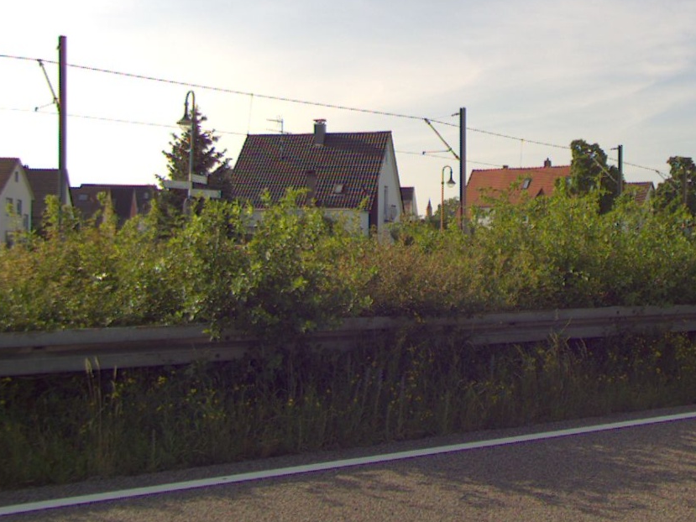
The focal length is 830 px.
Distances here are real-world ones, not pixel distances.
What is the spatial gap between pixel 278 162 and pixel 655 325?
147 feet

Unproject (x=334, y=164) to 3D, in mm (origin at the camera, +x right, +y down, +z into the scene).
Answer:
(-744, -5656, 50482)

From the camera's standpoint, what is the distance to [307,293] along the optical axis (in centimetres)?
584

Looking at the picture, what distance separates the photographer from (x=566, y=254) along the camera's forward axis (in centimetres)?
807

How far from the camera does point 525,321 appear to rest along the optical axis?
7.57 meters

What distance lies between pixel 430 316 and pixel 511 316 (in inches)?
38.2

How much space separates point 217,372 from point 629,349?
4141 millimetres

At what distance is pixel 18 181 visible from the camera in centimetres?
7683

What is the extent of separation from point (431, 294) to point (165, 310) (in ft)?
7.20

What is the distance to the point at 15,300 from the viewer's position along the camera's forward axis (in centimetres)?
582

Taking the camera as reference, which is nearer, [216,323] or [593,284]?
[216,323]

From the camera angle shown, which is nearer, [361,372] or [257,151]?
[361,372]

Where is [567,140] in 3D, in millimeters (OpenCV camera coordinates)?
(15947, -8432, 59077)

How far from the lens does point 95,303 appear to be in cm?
605

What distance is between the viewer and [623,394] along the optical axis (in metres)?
7.30

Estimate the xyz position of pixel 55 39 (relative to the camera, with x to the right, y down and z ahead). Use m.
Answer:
(-7.82, -5.75, 22.48)

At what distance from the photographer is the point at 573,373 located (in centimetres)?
723

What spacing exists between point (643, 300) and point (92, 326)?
209 inches

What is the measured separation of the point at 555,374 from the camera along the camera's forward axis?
724 cm

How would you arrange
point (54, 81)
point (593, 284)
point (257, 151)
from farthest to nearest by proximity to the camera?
point (257, 151) > point (54, 81) > point (593, 284)

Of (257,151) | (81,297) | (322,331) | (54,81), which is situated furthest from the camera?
(257,151)

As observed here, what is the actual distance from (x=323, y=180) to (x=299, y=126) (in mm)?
5667

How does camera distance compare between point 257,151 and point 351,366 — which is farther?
point 257,151
